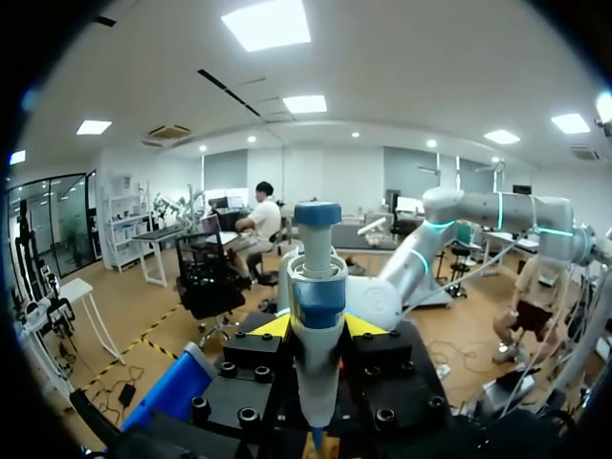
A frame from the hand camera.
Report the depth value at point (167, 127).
8.2ft.
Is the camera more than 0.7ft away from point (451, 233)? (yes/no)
Yes.
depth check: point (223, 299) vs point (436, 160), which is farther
Point (436, 160).
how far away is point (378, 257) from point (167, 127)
15.3ft.
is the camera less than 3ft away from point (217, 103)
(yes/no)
No.
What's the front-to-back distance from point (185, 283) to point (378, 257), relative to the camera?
7.8ft.
